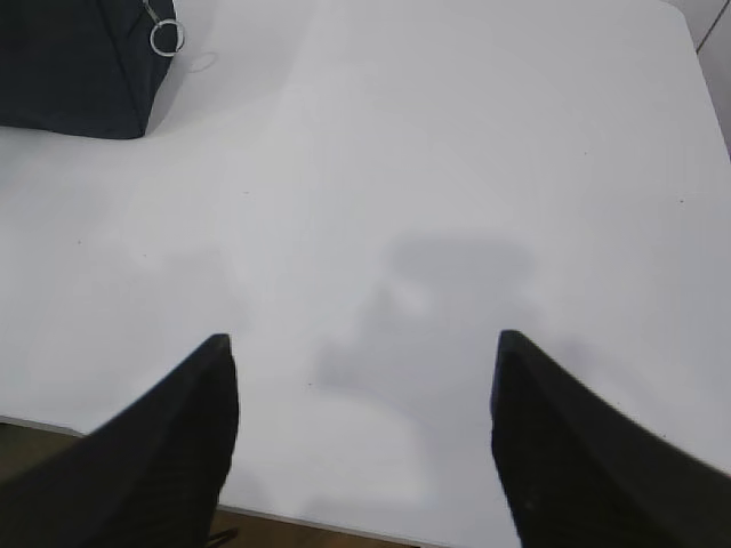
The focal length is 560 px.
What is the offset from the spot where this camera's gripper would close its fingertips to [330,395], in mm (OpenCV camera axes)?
(-23, 65, 234)

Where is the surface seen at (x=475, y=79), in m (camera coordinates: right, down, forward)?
(0.103, -0.166, 0.537)

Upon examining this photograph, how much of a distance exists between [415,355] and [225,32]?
37.2 centimetres

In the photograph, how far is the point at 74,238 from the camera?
40.5 centimetres

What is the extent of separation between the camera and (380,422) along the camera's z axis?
34.7 centimetres

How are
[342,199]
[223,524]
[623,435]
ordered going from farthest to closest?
[342,199]
[223,524]
[623,435]

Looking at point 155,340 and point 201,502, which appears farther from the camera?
point 155,340

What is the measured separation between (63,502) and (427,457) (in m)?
0.299

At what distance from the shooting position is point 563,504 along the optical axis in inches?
3.30

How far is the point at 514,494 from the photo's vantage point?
0.107m

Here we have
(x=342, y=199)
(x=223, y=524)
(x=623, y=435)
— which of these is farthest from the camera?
(x=342, y=199)

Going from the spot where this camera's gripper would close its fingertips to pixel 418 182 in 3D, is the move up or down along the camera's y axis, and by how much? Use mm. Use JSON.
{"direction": "up", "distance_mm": 84}

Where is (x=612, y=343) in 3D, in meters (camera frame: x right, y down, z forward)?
(0.169, 0.062, 0.391)

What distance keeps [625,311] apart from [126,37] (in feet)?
1.328

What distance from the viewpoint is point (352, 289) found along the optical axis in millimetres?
399

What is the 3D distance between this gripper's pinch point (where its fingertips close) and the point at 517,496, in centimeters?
3.9

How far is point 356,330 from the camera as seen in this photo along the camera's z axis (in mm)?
381

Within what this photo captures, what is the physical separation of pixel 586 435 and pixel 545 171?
42.6cm

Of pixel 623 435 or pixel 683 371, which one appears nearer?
pixel 623 435

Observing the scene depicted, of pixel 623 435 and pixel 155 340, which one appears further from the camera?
pixel 155 340

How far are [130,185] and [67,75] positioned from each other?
86 millimetres

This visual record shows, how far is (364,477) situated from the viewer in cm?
32.9

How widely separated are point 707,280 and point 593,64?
0.251m

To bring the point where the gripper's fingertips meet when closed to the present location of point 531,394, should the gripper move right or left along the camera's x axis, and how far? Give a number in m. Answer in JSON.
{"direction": "right", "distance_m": 0.029}

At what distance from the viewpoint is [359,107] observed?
50.4 centimetres

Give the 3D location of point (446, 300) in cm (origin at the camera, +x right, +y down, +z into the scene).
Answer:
(5.6, 3.4, 39.9)

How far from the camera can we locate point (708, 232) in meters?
0.453
